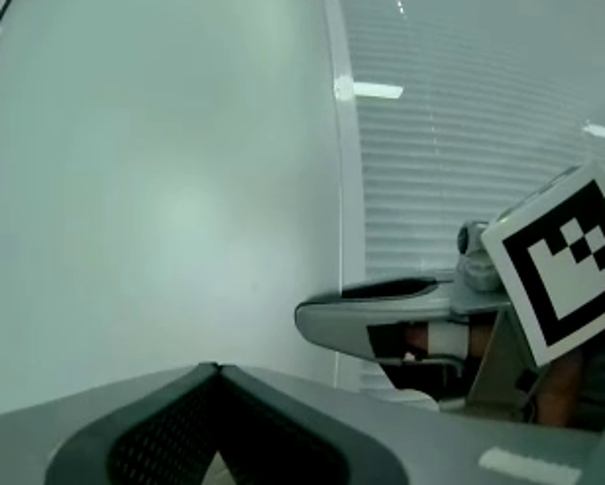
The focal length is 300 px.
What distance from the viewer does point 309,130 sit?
17.78 inches

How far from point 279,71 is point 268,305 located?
38.2cm

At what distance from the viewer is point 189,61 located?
45.0 centimetres

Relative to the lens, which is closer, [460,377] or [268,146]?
[460,377]

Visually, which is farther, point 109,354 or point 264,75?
point 264,75

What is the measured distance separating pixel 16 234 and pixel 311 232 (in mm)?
511

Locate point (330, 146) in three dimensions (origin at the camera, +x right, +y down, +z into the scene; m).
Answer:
(0.047, -0.146, 0.451)

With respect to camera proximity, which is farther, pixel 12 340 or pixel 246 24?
pixel 246 24

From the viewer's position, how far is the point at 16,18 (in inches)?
16.86

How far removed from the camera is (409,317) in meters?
0.166

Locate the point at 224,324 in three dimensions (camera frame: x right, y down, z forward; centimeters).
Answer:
(-10.3, 11.5, 39.1)

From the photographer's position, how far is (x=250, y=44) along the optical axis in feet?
1.537

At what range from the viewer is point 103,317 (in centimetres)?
36.9

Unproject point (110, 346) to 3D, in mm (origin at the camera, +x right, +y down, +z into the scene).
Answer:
(-273, 161, 363)

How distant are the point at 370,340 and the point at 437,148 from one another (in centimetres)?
42.0

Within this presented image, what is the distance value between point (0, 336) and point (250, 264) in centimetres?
47.0

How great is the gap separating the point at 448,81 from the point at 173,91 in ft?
1.651

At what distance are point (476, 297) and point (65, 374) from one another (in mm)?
521

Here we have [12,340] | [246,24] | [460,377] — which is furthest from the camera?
[246,24]

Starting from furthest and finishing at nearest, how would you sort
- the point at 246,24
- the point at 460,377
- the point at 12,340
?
the point at 246,24, the point at 12,340, the point at 460,377

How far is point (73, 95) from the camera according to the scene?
416 millimetres

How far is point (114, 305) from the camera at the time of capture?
374 millimetres

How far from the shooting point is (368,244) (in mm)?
443
